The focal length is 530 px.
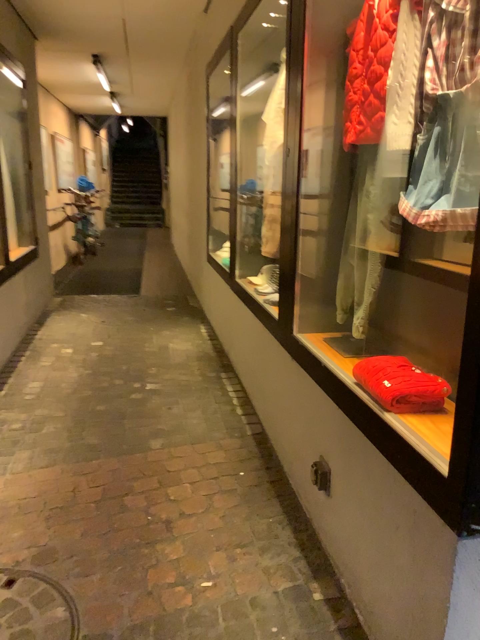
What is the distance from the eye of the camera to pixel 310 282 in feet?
7.10

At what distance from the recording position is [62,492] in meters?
2.18

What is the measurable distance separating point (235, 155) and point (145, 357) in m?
1.55

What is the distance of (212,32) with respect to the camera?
4191 millimetres

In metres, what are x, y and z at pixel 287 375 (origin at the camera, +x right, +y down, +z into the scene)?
(0.20, 0.26, 2.20)

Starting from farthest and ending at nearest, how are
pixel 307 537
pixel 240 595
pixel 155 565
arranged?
pixel 307 537, pixel 155 565, pixel 240 595

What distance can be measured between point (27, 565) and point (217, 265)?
2.55m

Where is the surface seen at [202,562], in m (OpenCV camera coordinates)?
(-0.12, 0.85, 1.81)

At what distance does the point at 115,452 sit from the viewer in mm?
2512

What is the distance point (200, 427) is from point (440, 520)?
71.6 inches

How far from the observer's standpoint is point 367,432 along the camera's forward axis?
4.78 ft

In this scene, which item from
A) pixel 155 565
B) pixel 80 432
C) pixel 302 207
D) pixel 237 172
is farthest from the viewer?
pixel 237 172

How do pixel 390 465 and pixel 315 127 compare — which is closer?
pixel 390 465

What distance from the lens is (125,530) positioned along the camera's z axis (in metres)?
1.97

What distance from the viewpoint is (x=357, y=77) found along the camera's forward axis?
1692 mm

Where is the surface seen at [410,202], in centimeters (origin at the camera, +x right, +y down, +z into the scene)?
(48, -31, 150)

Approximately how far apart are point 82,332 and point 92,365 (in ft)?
2.66

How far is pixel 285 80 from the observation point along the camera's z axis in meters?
2.08

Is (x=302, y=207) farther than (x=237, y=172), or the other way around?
(x=237, y=172)

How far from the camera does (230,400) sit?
3.15 m

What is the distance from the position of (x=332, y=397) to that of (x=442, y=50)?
1.04 metres

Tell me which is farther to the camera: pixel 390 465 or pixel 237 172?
pixel 237 172

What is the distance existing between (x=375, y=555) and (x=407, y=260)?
900 mm
